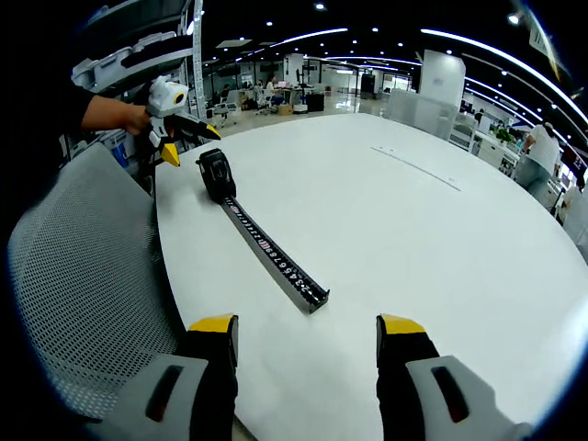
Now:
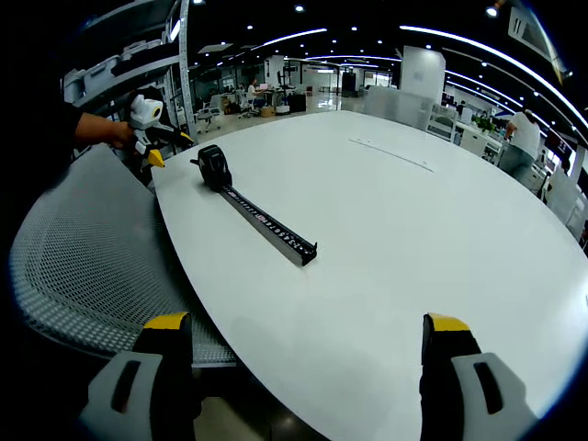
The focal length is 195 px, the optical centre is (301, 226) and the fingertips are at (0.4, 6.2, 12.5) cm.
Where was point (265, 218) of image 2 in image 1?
[269, 245]
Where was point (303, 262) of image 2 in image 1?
[311, 309]
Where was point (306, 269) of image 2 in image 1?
[313, 318]
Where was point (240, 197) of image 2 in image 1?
[243, 213]
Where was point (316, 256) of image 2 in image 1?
[326, 303]
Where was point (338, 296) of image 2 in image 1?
[347, 353]
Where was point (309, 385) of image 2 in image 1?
out of view
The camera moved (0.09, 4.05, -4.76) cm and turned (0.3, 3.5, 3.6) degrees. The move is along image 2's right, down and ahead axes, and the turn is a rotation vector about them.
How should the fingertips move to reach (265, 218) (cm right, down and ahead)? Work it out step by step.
Same point in image 1: (269, 245)
Lens distortion: small
With the camera's turn undone = (269, 245) rotated by (-0.3, -3.5, -3.6) degrees = (258, 249)
Parallax in y = 249 - 218 = 31 px
Pixels from centre = 249 - 226 = 23 px
Depth = (focal length × move down - pixels from centre × move ahead) / parallax = (195 × 4.05 - 23 × (-4.76)) / 31 = (789.75 - (-109.48)) / 31 = 899.23 / 31 = 29.0 cm
Right of the camera ≈ -5.5 cm
Down from the camera ≈ -1.3 cm
Offset = (right, down, depth) - fingertips = (-5.5, -1.3, 29.0) - (0.4, 6.2, 12.5) = (-5.9, -7.5, 16.5) cm
Between the fingers? no
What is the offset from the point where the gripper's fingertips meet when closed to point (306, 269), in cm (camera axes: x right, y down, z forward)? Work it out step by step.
Same point in image 1: (313, 318)
Lens distortion: too large to triangulate
Estimated depth ≈ 23.0 cm
Right of the camera = (x - centre x) × depth / focal length = (306 - 301) × 23.0 / 195 = 0.6 cm
Down from the camera = (y - centre y) × depth / focal length = (269 - 226) × 23.0 / 195 = 5.1 cm
Offset = (right, down, depth) - fingertips = (0.6, 5.1, 23.0) - (0.4, 6.2, 12.5) = (0.2, -1.1, 10.5) cm
Between the fingers? no
